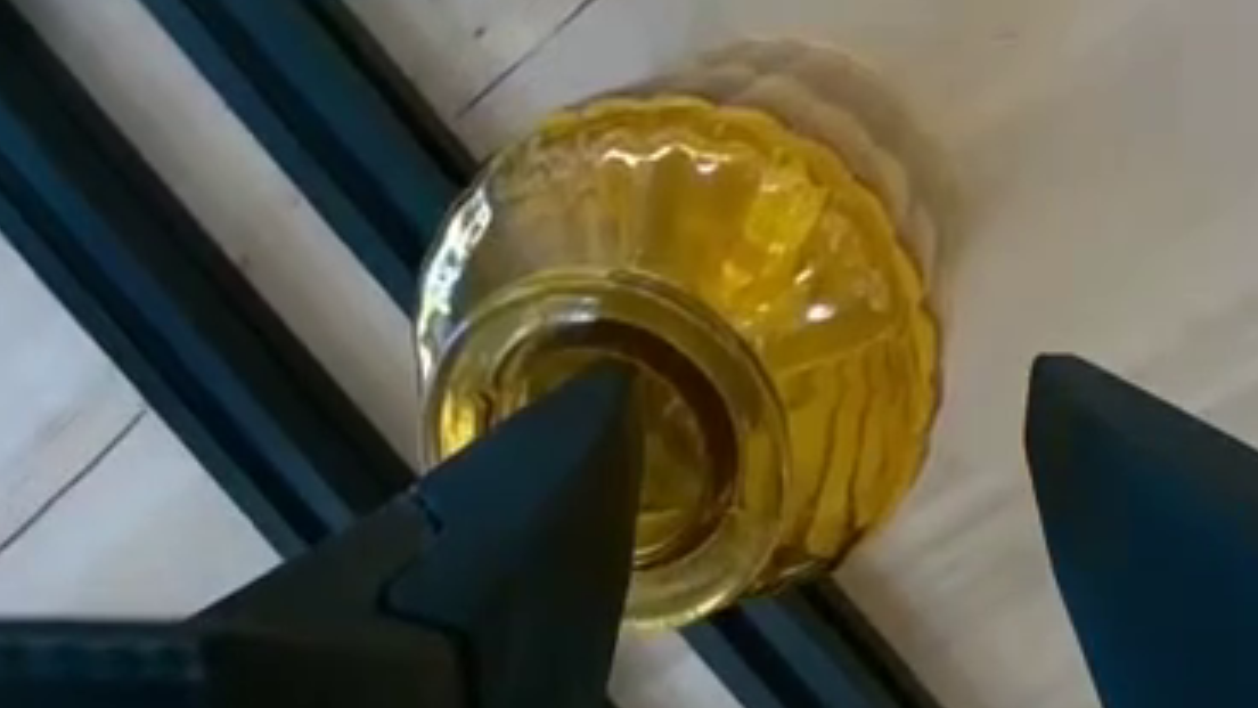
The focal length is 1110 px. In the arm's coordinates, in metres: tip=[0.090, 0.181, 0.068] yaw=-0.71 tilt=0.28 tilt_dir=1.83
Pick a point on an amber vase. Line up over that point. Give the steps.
Amber vase: pixel (675, 357)
Where the gripper would land: (928, 234)
Error right in the image: about -0.017 m
Error up in the image: about 0.004 m
Image right, in the arm's axes = (cos(yaw), sin(yaw)) = (cos(-0.71), sin(-0.71)) = (0.758, -0.652)
Image up, in the arm's axes = (-sin(yaw), cos(yaw)) = (0.652, 0.758)
Move = error right * image right + error up * image up = -0.017 * (0.758, -0.652) + 0.004 * (0.652, 0.758) = (-0.010, 0.014) m
Goal = tip + move = (0.090, 0.181) + (-0.010, 0.014) = (0.080, 0.195) m
Length of the move = sqrt((-0.010)^2 + 0.014^2) = 0.017 m
Lined up before moving (within 0.02 m)? 0.017 < 0.02, so yes
